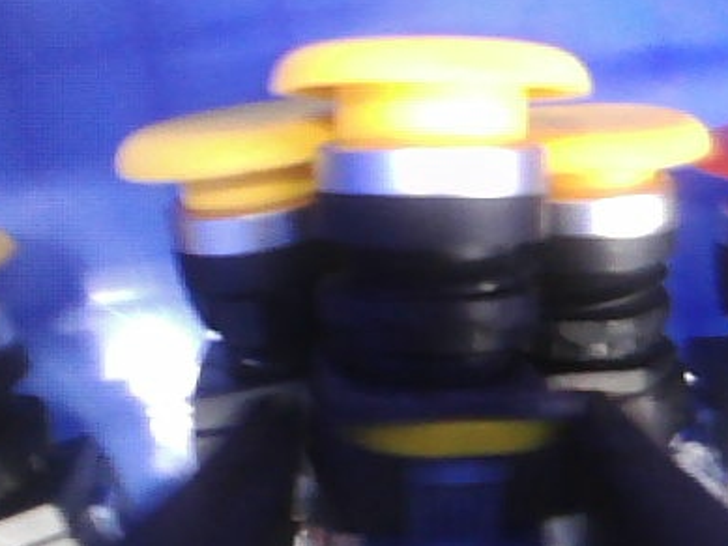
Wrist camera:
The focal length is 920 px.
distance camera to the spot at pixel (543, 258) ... 0.134 m
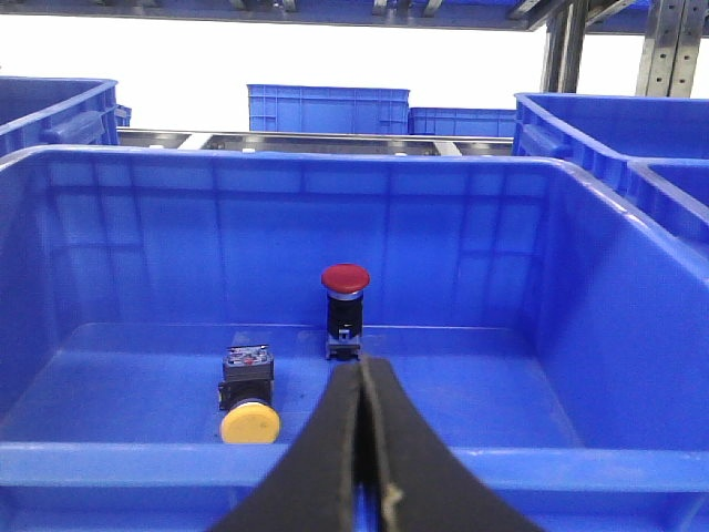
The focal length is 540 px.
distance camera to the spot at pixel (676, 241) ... 0.300 m
